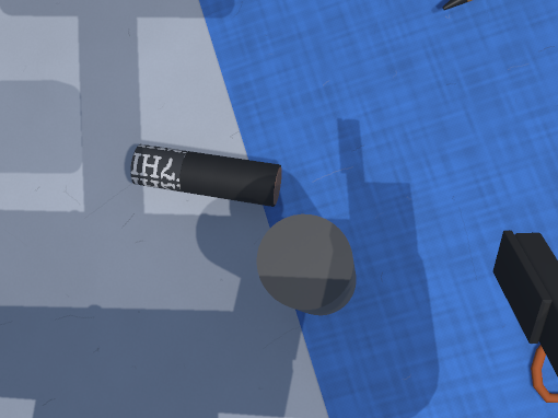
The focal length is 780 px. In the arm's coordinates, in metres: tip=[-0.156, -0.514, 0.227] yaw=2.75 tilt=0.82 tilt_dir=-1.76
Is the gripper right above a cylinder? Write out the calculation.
Cylinder: at (307, 265)
Going straight down, the gripper lands at: (276, 295)
Error right in the image ≈ 0.016 m
Error up in the image ≈ 0.004 m
Image right, in the arm's axes = (cos(yaw), sin(yaw)) = (cos(2.75), sin(2.75)) = (-0.924, 0.382)
Image up, in the arm's axes = (-sin(yaw), cos(yaw)) = (-0.382, -0.924)
Move = error right × image right + error up × image up = 0.016 × (-0.924, 0.382) + 0.004 × (-0.382, -0.924) = (-0.016, 0.002) m
Goal = tip + move = (-0.156, -0.514) + (-0.016, 0.002) = (-0.172, -0.512) m
Distance to move = √((-0.016)² + 0.002²) = 0.016 m
Lined up (within 0.02 m)? 0.016 < 0.02, so yes
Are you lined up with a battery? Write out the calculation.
Battery: at (207, 174)
Going straight down, the gripper lands at: (276, 295)
Error right in the image ≈ -0.020 m
Error up in the image ≈ 0.040 m
Image right, in the arm's axes = (cos(yaw), sin(yaw)) = (cos(2.75), sin(2.75)) = (-0.924, 0.382)
Image up, in the arm's axes = (-sin(yaw), cos(yaw)) = (-0.382, -0.924)
Move = error right × image right + error up × image up = -0.020 × (-0.924, 0.382) + 0.040 × (-0.382, -0.924) = (0.003, -0.045) m
Goal = tip + move = (-0.156, -0.514) + (0.003, -0.045) = (-0.153, -0.559) m
Distance to move = √(0.003² + (-0.045)²) = 0.045 m
Lined up (within 0.02 m)? 0.045 ≥ 0.02, so no
